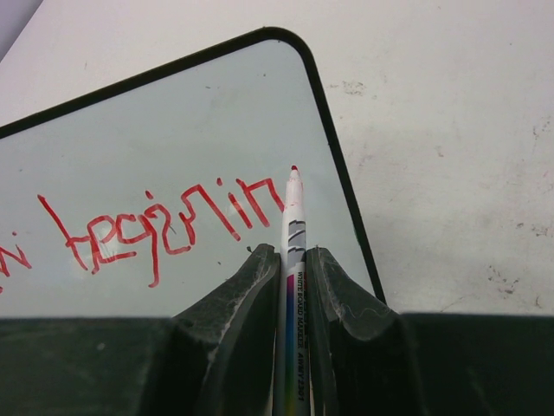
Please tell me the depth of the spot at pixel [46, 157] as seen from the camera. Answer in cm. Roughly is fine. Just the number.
22
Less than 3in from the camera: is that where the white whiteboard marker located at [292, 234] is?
No.
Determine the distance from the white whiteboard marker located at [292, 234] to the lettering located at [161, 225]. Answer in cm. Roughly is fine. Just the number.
11
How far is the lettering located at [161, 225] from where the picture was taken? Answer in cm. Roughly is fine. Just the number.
23
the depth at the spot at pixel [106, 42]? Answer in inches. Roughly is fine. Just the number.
22
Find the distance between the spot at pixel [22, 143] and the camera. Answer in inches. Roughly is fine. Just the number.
8
